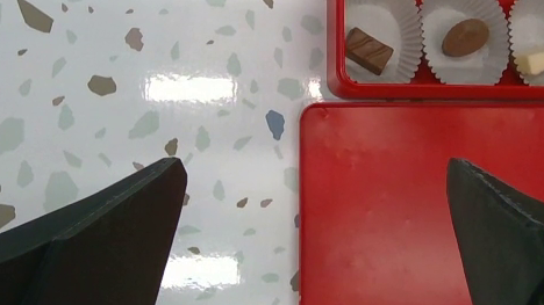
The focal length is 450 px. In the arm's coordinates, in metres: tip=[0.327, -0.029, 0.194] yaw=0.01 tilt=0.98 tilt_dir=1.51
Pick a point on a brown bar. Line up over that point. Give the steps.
Brown bar: pixel (371, 53)
Where the gripper would land: (297, 159)
Error right in the picture: about 0.051 m
Error up in the picture: about 0.074 m
Picture right, in the arm's axes = (cos(yaw), sin(yaw)) = (cos(0.01), sin(0.01)) = (1.000, 0.010)
Picture up, in the arm's axes = (-sin(yaw), cos(yaw)) = (-0.010, 1.000)
Move = error right * picture right + error up * picture up = 0.051 * (1.000, 0.010) + 0.074 * (-0.010, 1.000) = (0.050, 0.075) m
Goal = tip + move = (0.327, -0.029) + (0.050, 0.075) = (0.377, 0.046) m
Length of the move = sqrt(0.050^2 + 0.075^2) = 0.090 m
Lined up before the move (within 0.02 m)? 0.090 >= 0.02, so no
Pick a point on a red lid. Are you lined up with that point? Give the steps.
Red lid: pixel (384, 291)
Where the gripper would land: (297, 159)
Error right in the picture: about 0.063 m
Error up in the picture: about -0.095 m
Picture right, in the arm's axes = (cos(yaw), sin(yaw)) = (cos(0.01), sin(0.01)) = (1.000, 0.010)
Picture up, in the arm's axes = (-sin(yaw), cos(yaw)) = (-0.010, 1.000)
Move = error right * picture right + error up * picture up = 0.063 * (1.000, 0.010) + (-0.095) * (-0.010, 1.000) = (0.064, -0.094) m
Goal = tip + move = (0.327, -0.029) + (0.064, -0.094) = (0.391, -0.123) m
Length of the move = sqrt(0.064^2 + (-0.094)^2) = 0.114 m
Lined up (within 0.02 m)? 0.114 >= 0.02, so no
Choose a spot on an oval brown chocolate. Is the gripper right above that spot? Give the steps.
Oval brown chocolate: pixel (466, 36)
Where the gripper would land: (297, 159)
Error right in the picture: about 0.121 m
Error up in the picture: about 0.089 m
Picture right, in the arm's axes = (cos(yaw), sin(yaw)) = (cos(0.01), sin(0.01)) = (1.000, 0.010)
Picture up, in the arm's axes = (-sin(yaw), cos(yaw)) = (-0.010, 1.000)
Move = error right * picture right + error up * picture up = 0.121 * (1.000, 0.010) + 0.089 * (-0.010, 1.000) = (0.120, 0.090) m
Goal = tip + move = (0.327, -0.029) + (0.120, 0.090) = (0.447, 0.061) m
Length of the move = sqrt(0.120^2 + 0.090^2) = 0.150 m
Lined up (within 0.02 m)? 0.150 >= 0.02, so no
